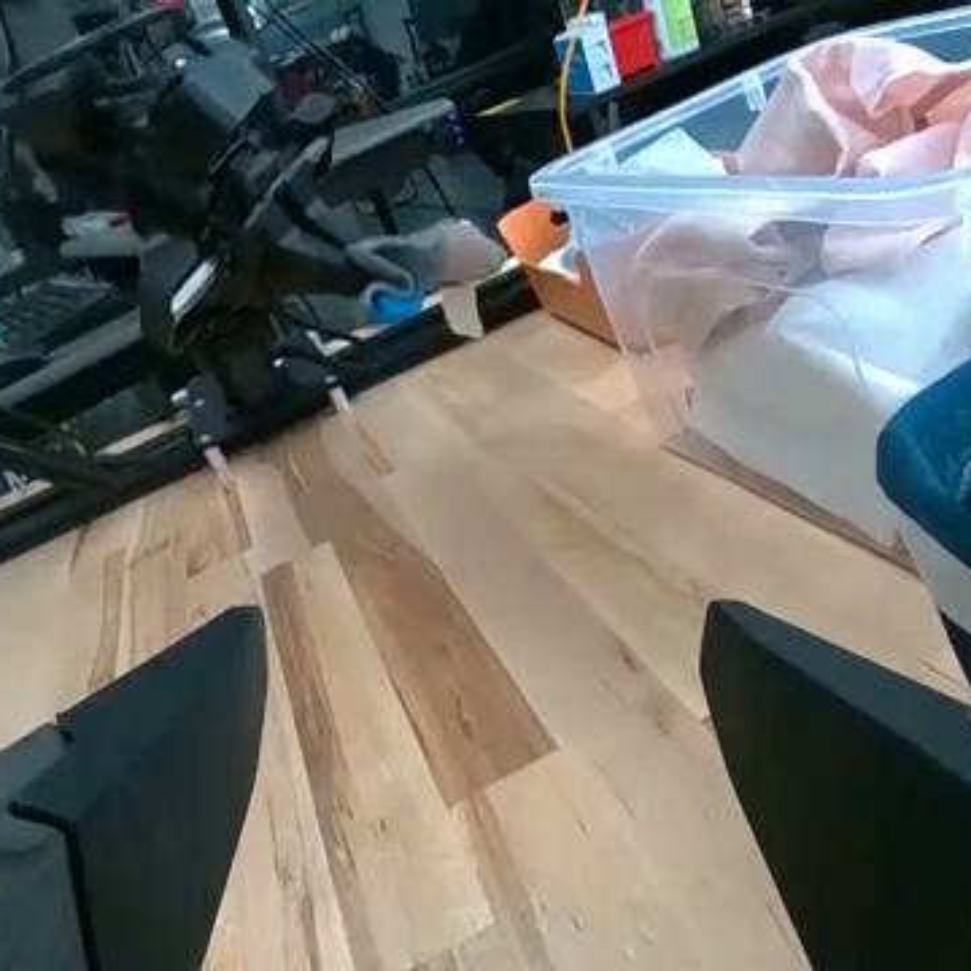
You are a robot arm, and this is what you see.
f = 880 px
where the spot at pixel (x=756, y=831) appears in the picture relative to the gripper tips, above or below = below
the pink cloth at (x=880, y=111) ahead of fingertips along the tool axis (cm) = 28.4
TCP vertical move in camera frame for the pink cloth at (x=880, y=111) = up
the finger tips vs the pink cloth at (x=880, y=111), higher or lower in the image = lower
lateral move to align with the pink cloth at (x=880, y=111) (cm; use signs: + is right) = 17.4
